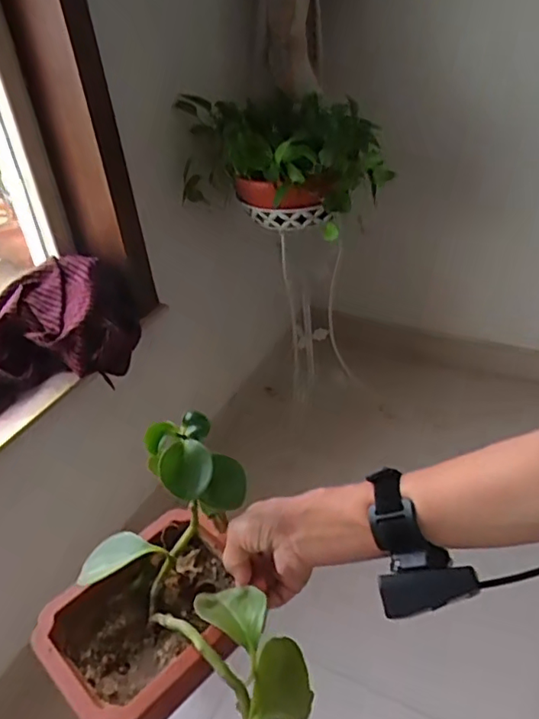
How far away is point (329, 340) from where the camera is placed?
176.8 centimetres

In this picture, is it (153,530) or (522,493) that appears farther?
(153,530)

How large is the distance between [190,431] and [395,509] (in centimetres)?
17.0

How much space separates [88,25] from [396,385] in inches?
52.60

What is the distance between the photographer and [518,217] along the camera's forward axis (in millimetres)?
850

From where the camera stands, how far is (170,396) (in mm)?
1698

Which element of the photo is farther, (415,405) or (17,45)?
(415,405)

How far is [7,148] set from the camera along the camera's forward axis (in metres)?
1.219

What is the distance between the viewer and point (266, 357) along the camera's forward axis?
5.665 ft

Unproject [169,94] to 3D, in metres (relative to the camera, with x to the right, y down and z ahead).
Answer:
(-0.214, -0.565, 1.225)

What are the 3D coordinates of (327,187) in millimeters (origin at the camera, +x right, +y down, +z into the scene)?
(127, -376, 1256)

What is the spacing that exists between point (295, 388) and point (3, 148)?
1.040 meters

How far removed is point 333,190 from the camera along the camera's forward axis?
49.84 inches

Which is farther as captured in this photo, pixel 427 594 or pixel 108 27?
pixel 108 27

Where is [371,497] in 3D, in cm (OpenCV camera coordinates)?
(7.7, 10.5, 43.7)

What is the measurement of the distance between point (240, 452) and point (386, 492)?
4.799 ft

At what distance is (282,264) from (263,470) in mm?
744

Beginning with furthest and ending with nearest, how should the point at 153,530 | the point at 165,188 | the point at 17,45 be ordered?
the point at 165,188 → the point at 17,45 → the point at 153,530

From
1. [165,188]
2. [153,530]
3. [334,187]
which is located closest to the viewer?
[153,530]

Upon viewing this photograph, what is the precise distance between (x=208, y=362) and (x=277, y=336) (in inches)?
8.50

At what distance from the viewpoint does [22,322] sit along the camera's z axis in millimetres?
1139

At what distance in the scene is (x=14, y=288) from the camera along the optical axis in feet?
3.809

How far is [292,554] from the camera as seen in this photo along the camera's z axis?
1.530 feet
